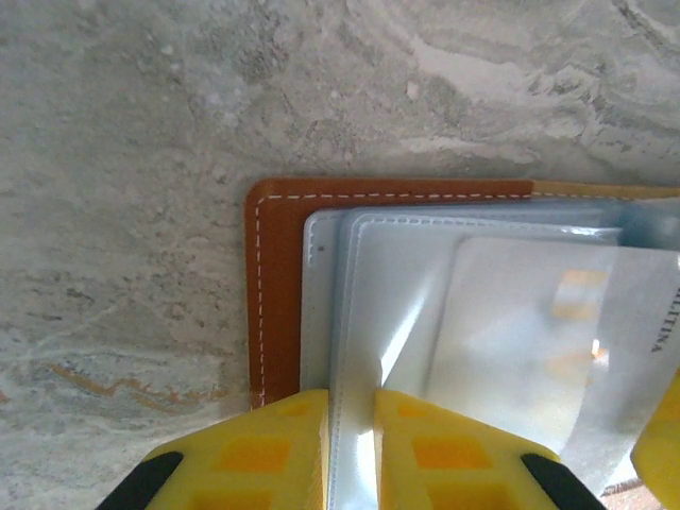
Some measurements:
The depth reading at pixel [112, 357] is 3.1 inches.
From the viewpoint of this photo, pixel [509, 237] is 3.4 inches away.
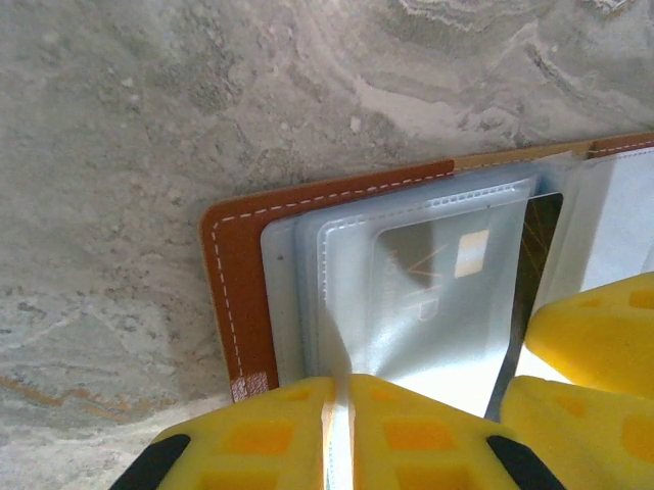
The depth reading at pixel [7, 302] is 2.7 inches.
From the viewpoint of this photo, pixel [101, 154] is 2.6 inches away.
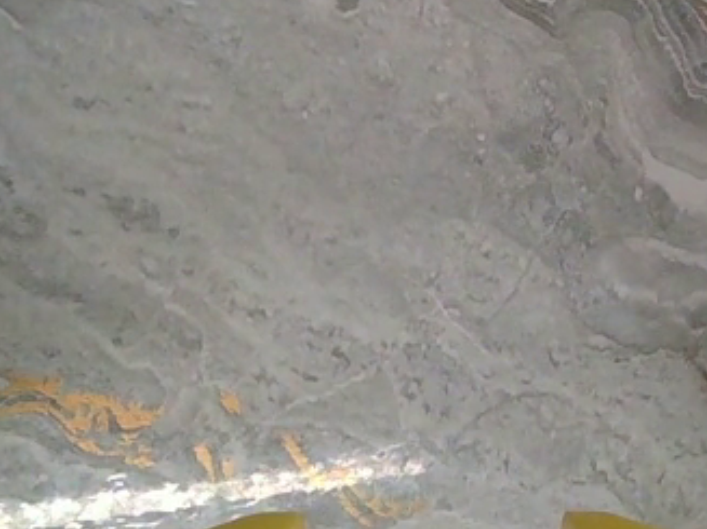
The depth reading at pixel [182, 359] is 5.0 inches.
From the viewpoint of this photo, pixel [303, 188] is 5.1 inches away.
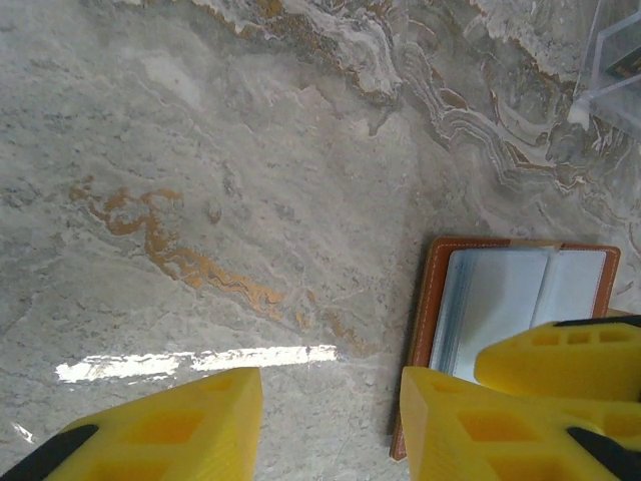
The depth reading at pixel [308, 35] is 4.8 inches.
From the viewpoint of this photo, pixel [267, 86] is 4.7 inches away.
